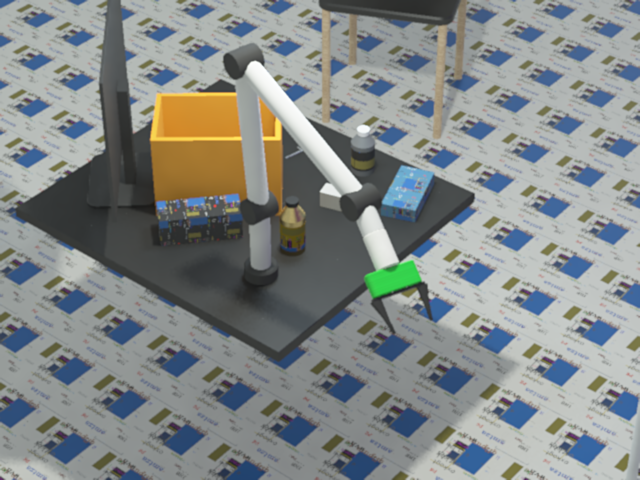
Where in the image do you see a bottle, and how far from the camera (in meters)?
[292,228], 3.627 meters

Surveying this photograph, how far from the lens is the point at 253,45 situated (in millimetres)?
3300

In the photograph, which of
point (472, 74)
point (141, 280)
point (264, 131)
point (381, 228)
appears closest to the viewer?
point (381, 228)

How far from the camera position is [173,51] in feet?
18.670

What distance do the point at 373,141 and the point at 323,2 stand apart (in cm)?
127.4

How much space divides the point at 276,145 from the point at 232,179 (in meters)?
0.143

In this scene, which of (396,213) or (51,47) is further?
(51,47)

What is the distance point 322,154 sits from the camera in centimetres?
324.1

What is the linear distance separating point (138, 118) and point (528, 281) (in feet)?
4.923

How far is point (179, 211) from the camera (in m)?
3.694

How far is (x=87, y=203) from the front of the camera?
383.3 cm

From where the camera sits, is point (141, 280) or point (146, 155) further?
point (146, 155)

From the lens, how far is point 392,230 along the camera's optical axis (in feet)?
12.323

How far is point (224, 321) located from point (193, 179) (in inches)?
16.10

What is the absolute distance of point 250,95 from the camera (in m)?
3.327

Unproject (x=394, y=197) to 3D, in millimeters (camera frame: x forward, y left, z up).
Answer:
(3798, -179, 102)

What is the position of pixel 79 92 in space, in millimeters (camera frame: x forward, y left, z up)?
(5478, 831, 510)

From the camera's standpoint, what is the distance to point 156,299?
460.7cm
